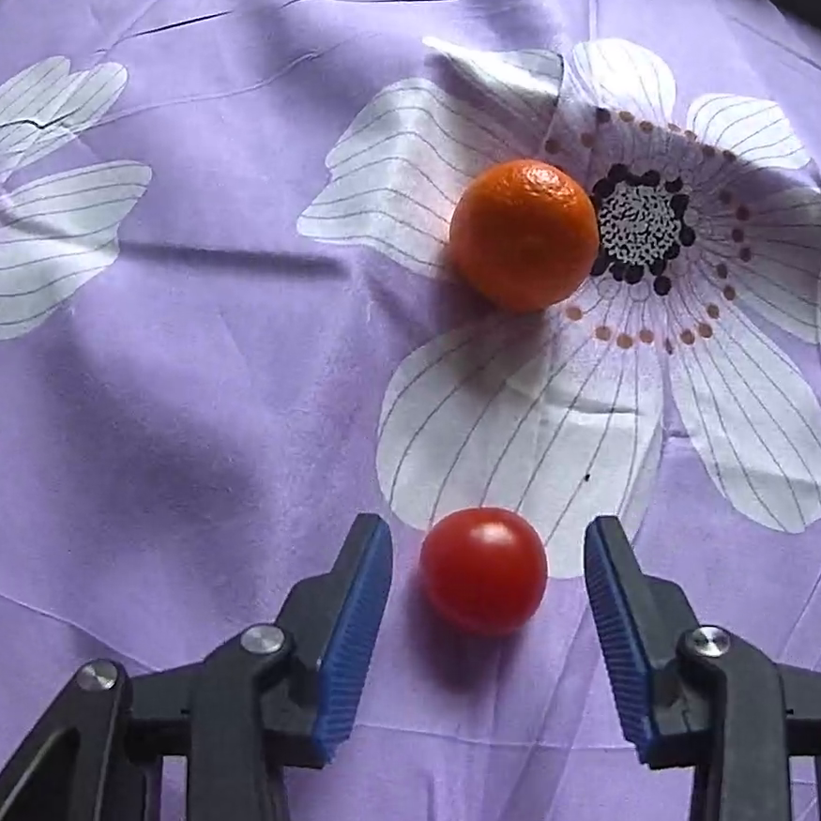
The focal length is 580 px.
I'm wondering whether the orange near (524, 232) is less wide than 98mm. yes
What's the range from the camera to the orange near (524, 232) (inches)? 6.2in
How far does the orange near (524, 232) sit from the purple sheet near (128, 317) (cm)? 11.9cm
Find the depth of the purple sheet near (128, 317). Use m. 0.143m
